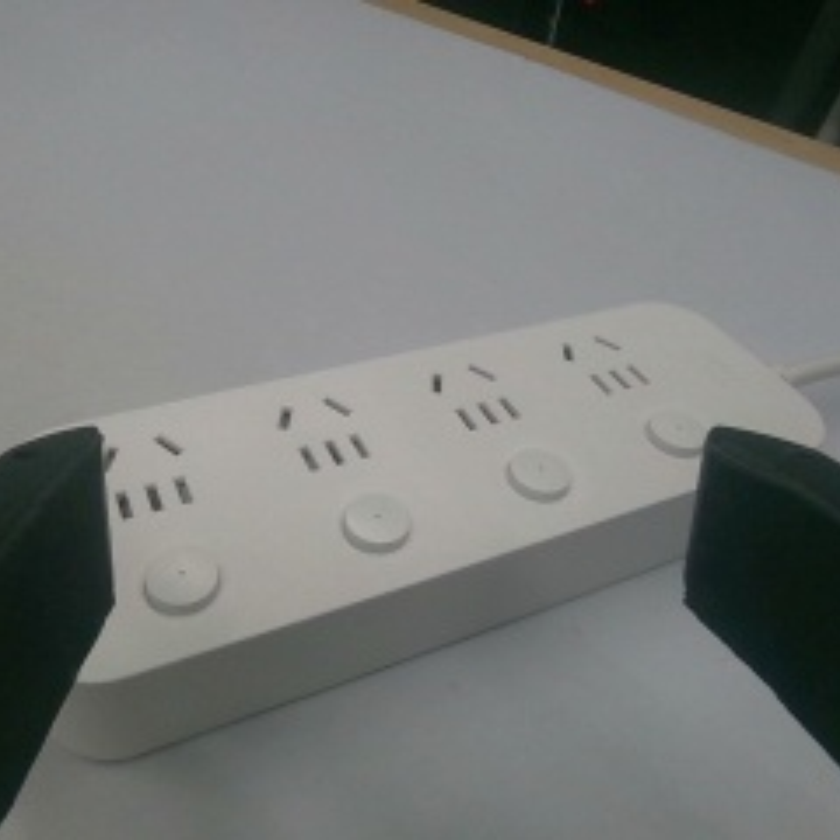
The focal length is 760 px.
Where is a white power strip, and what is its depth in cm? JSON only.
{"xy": [362, 509], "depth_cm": 15.9}
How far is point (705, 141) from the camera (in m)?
0.398
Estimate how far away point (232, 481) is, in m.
0.164
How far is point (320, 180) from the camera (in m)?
0.333
